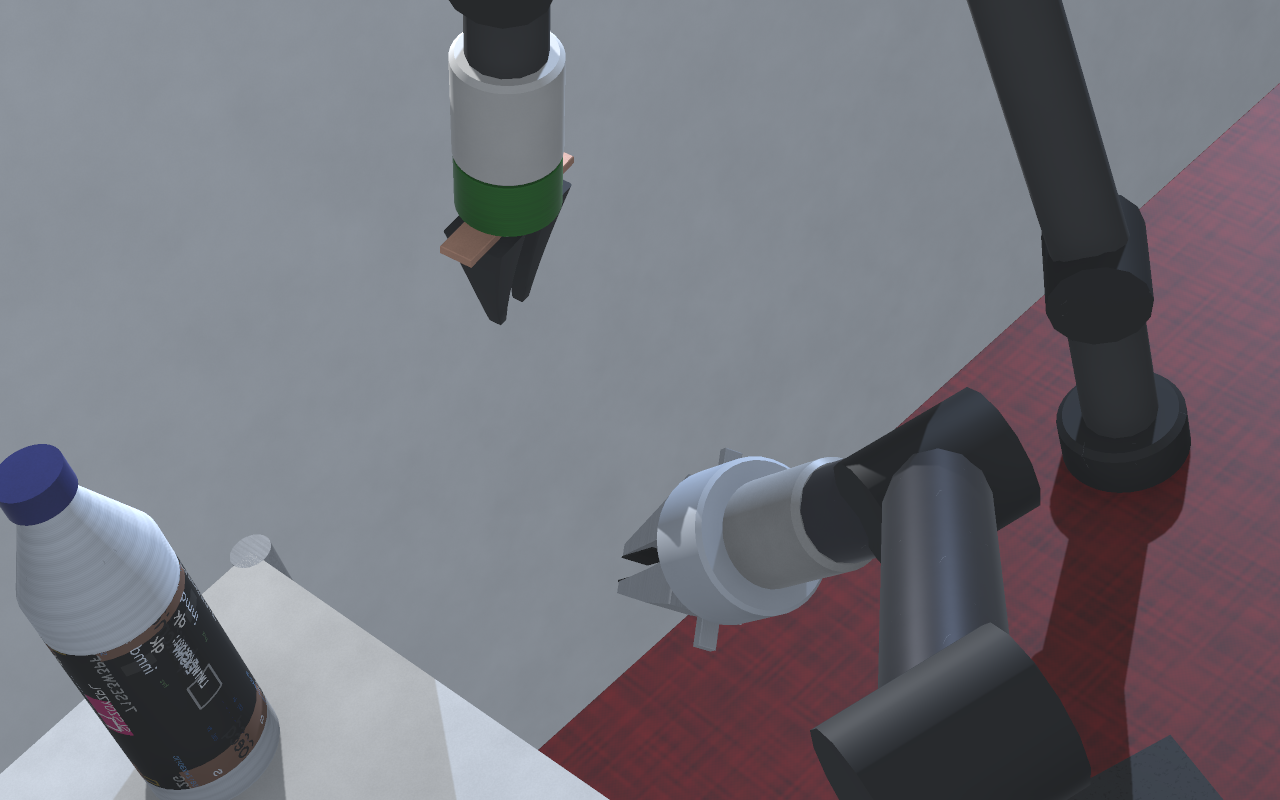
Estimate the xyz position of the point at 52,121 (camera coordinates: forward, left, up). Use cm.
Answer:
(124.3, 32.7, 15.5)

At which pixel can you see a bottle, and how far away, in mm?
[134, 633], 872 mm

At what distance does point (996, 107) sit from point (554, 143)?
0.688 meters

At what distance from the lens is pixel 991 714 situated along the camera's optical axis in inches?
27.64

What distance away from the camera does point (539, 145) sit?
1197mm

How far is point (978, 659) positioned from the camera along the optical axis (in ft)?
2.343

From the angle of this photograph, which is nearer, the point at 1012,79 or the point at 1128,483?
the point at 1012,79

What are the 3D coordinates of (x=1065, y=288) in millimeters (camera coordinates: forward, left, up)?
(1235, -235, 62)

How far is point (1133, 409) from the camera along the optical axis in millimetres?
1315

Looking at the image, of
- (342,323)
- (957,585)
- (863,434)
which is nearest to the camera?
(957,585)

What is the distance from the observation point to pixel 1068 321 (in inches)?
49.32

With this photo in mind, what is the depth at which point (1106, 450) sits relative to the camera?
1.326 m

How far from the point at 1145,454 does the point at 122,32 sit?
63.8cm

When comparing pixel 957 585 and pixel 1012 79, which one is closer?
pixel 957 585

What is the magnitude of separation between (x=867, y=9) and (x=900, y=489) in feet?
2.602

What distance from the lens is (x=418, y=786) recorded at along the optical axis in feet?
3.033

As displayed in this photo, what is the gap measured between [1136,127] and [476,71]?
0.932 metres

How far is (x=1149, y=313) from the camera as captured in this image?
124.3cm
